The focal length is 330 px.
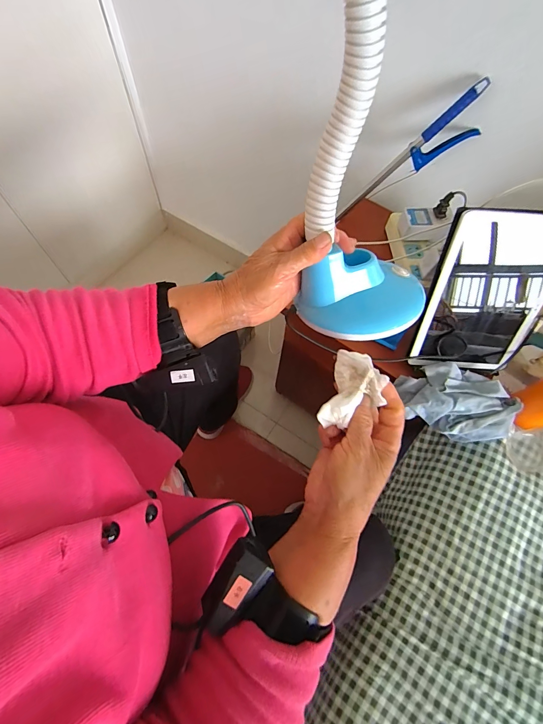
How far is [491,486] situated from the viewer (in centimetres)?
52.0

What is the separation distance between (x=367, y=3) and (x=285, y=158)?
1035 millimetres

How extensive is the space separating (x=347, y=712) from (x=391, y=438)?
1.276 ft

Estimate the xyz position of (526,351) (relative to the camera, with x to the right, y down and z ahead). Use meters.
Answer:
(0.459, -0.019, 0.601)

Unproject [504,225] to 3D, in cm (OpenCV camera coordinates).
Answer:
(29.6, -17.4, 42.2)

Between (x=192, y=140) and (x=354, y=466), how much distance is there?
1185mm

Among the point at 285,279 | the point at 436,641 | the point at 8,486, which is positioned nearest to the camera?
the point at 8,486

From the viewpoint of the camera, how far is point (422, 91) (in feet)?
1.816

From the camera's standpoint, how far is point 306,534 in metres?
0.284

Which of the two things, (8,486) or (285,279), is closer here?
(8,486)

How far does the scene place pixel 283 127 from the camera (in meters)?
1.051

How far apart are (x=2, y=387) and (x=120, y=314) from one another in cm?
10.6

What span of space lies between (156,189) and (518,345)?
46.82 inches

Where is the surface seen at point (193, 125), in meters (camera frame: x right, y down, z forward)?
(-0.245, -0.744, 1.048)

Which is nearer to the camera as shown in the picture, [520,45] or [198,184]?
[520,45]

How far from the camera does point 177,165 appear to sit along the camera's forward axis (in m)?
1.134

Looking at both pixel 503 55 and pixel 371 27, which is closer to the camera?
pixel 371 27

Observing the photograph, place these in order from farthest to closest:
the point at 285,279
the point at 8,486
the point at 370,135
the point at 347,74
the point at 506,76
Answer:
the point at 370,135 → the point at 506,76 → the point at 285,279 → the point at 347,74 → the point at 8,486

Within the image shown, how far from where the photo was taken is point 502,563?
483 millimetres

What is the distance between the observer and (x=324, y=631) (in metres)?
0.256

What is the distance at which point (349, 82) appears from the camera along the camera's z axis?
0.238m

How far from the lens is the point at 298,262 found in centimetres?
31.6

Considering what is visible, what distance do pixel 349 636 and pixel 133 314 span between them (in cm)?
52.8
